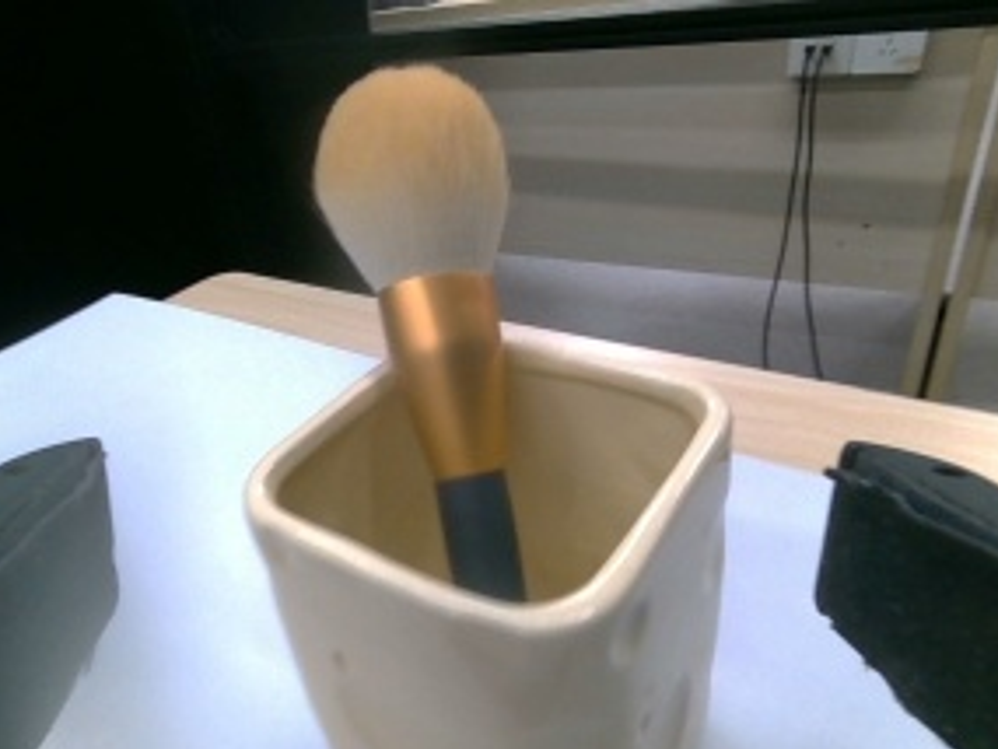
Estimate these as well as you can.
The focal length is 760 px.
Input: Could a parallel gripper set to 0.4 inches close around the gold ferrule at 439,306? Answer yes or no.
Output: no
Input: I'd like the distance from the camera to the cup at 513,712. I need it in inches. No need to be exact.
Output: 5 inches
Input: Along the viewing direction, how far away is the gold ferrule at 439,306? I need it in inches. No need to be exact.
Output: 7 inches
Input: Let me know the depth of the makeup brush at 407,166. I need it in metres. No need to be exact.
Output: 0.16 metres
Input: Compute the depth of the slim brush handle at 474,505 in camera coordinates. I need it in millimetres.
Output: 168 millimetres
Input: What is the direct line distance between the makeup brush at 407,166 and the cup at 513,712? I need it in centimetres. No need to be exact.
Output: 11 centimetres
